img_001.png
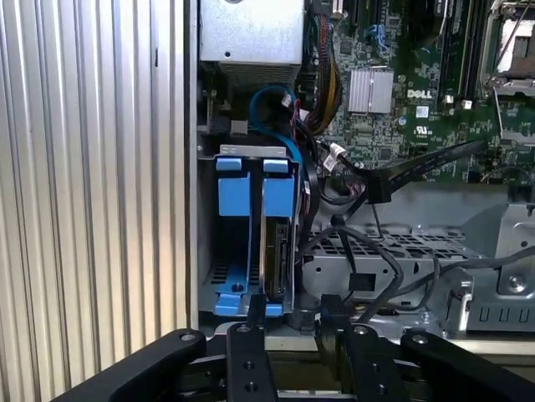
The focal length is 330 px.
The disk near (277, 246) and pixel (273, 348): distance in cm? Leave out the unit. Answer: 7.2
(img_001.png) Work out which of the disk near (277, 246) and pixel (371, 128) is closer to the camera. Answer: disk near (277, 246)
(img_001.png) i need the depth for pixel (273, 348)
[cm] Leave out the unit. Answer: 23.2
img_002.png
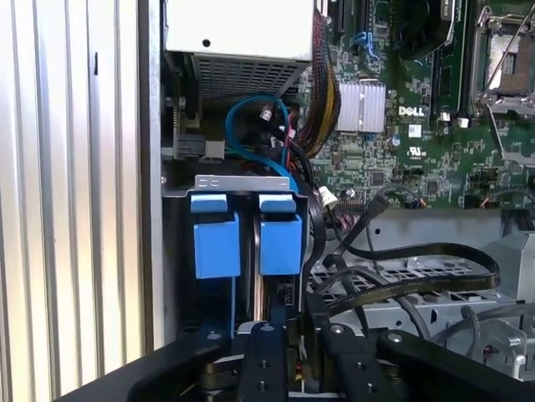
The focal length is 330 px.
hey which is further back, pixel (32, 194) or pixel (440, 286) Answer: pixel (32, 194)
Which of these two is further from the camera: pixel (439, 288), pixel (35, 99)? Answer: pixel (35, 99)
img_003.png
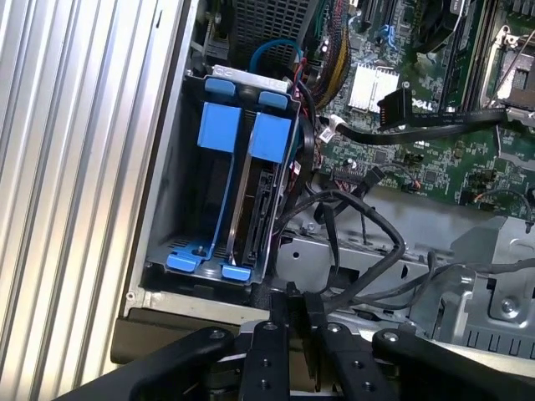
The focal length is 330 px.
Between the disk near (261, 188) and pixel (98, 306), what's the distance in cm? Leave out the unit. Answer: 25.1
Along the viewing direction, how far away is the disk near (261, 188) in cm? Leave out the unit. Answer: 20.0
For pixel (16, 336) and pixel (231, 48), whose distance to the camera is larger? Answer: pixel (16, 336)
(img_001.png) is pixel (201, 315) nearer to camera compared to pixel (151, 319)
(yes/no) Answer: yes
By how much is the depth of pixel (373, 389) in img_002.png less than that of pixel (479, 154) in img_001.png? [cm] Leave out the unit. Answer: 28.2
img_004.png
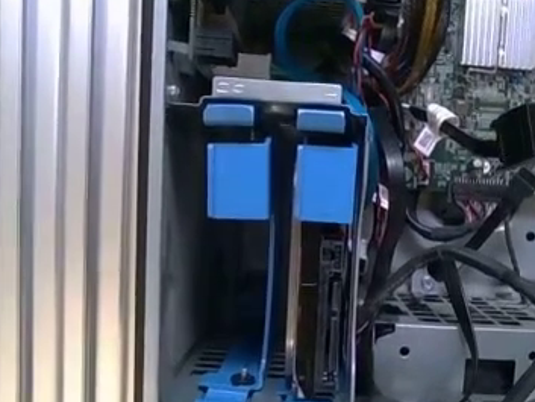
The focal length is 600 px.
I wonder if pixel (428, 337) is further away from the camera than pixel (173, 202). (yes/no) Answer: yes
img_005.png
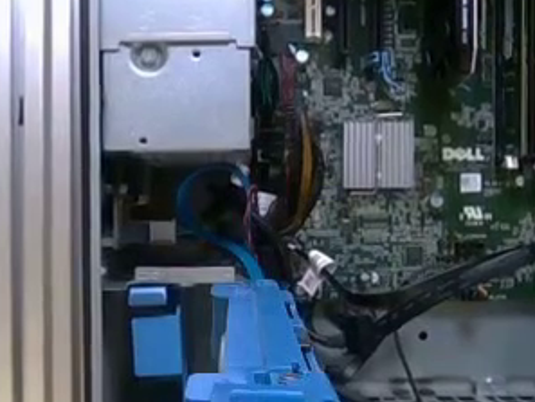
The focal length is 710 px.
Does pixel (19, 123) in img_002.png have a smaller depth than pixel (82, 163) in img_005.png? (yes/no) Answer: yes
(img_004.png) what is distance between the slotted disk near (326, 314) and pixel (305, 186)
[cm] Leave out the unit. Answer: 4.8
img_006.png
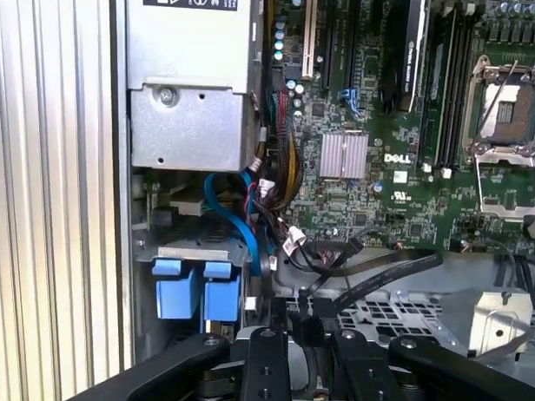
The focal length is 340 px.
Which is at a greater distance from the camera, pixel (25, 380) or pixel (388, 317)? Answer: pixel (25, 380)
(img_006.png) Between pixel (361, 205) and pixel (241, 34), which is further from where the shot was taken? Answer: pixel (361, 205)
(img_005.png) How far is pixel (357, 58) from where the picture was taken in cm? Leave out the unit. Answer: 45.3
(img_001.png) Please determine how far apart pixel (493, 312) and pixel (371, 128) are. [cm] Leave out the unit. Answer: 21.2
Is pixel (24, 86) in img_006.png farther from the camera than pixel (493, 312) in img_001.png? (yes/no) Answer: yes
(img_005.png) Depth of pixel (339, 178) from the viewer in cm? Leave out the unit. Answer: 45.1
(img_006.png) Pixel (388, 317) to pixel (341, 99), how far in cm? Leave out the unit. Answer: 21.6
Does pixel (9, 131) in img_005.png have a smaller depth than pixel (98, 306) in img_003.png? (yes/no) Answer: no
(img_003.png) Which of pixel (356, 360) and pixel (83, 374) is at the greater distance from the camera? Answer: pixel (83, 374)
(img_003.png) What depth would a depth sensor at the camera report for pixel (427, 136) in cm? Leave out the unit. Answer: 33.1
